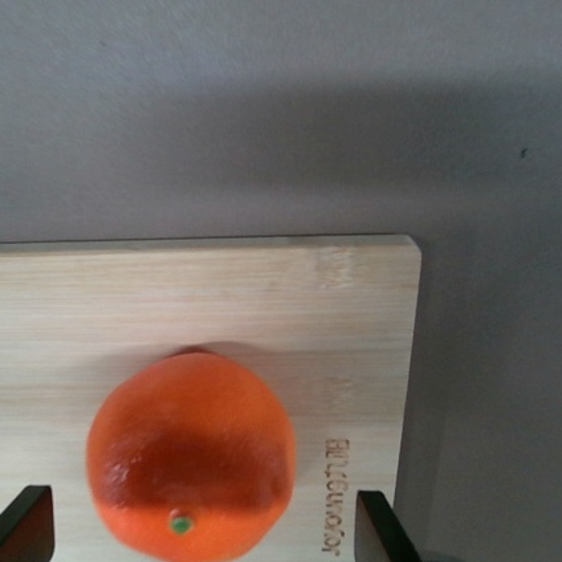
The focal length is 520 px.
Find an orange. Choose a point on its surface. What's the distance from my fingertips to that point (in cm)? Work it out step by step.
Where the fingertips would meet: at (205, 518), depth ≈ 16.4 cm
Orange: at (190, 447), depth ≈ 16.2 cm
Forward = object depth − fingertip depth = 16.2 − 16.4 = -0.2 cm
Right of the fingertips ≈ -0.5 cm
Down from the fingertips ≈ -2.3 cm
Total distance = √(forward² + right² + down²) = √((-0.2)² + (-0.5)² + (-2.3)²) = 2.4 cm
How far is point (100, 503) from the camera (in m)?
0.17
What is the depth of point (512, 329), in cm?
20.9
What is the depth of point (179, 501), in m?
0.16
